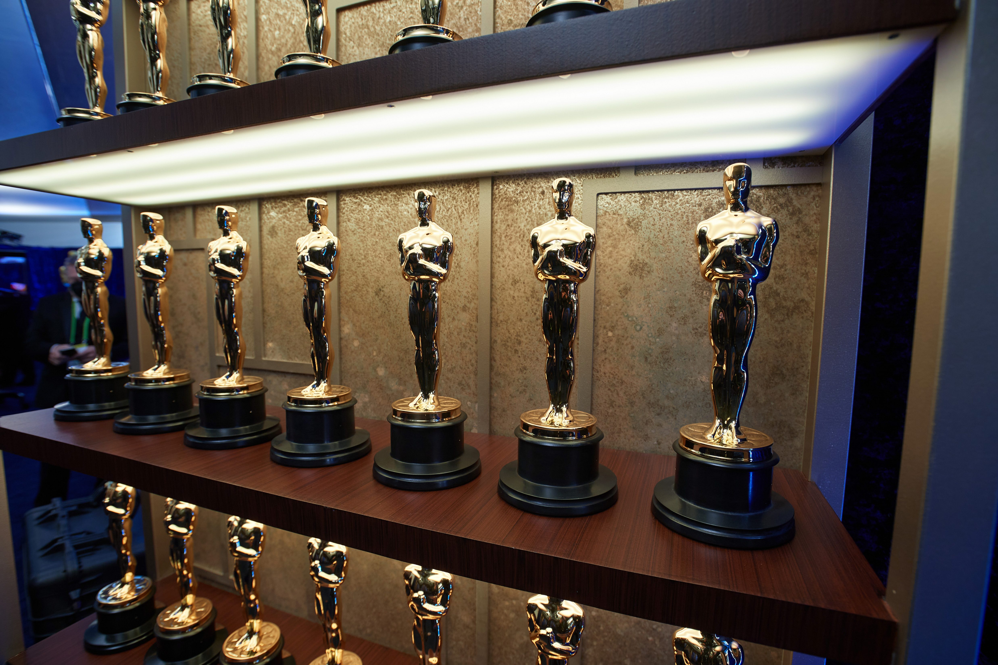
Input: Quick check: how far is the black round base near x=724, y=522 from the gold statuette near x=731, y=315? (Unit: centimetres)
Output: It's about 18.5 centimetres.
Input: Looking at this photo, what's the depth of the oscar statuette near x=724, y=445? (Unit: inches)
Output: I'd say 18.3 inches.
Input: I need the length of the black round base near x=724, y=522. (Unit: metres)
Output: That's around 0.129 metres.
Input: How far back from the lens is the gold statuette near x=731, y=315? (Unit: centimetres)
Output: The gold statuette near x=731, y=315 sits about 47.9 centimetres away.
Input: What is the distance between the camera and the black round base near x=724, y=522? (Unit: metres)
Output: Looks like 0.456 metres.
